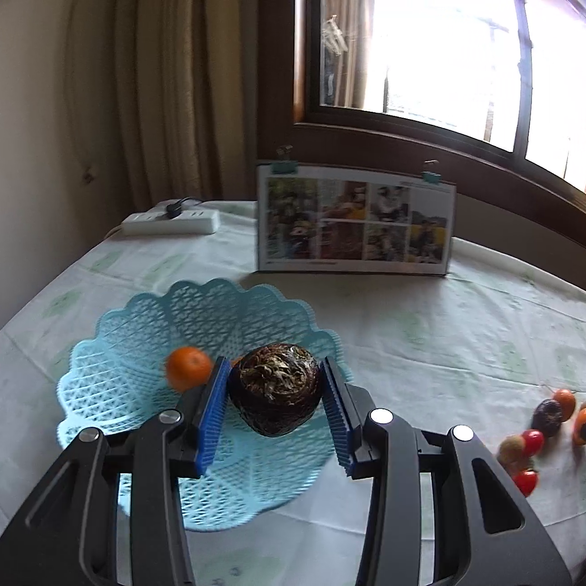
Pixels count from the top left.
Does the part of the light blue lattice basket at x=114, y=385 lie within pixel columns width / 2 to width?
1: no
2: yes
1
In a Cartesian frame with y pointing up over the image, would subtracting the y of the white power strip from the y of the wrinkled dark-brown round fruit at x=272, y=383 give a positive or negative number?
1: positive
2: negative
2
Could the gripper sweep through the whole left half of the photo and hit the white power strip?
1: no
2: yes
2
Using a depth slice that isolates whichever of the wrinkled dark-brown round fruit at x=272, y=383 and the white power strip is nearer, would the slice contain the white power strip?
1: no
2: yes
1
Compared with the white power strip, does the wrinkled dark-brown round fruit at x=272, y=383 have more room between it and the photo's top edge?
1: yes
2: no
1
